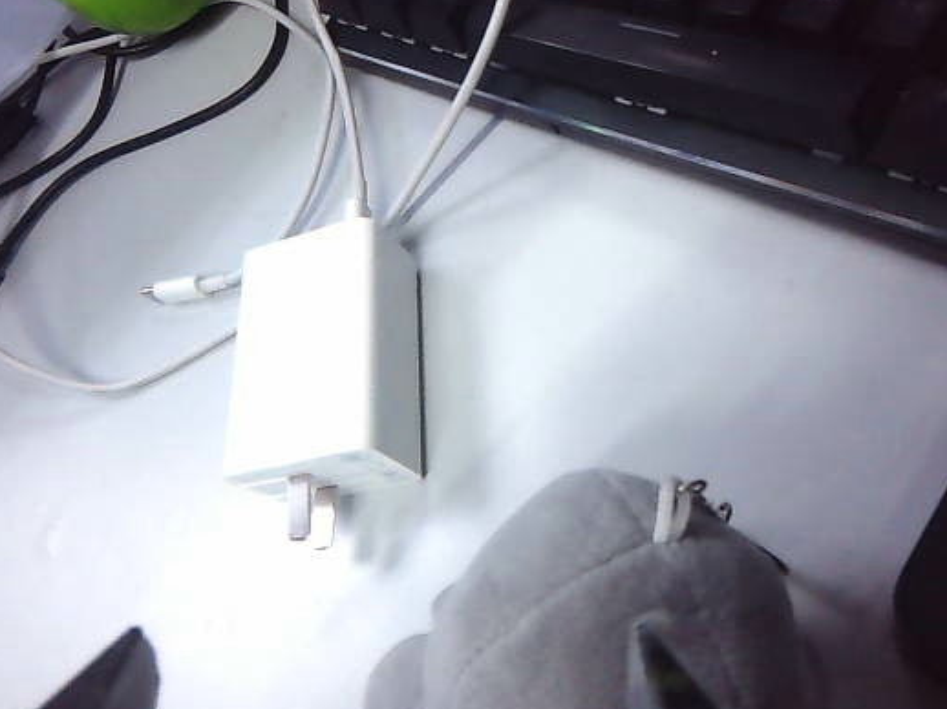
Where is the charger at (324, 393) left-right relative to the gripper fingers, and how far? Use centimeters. It's 2.9 cm to the left.
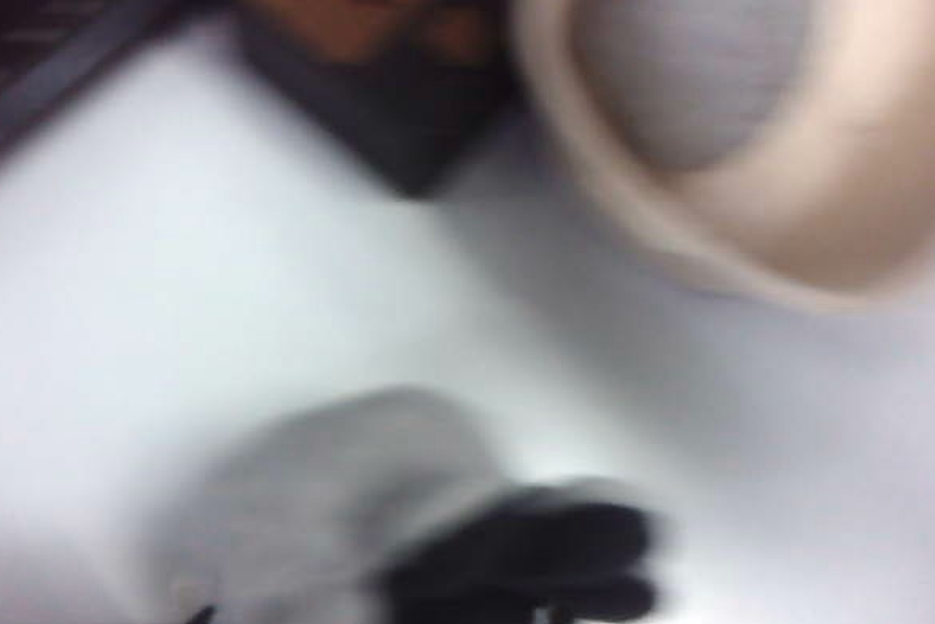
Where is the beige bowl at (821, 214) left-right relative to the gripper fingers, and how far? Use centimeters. It's 11.1 cm to the right.
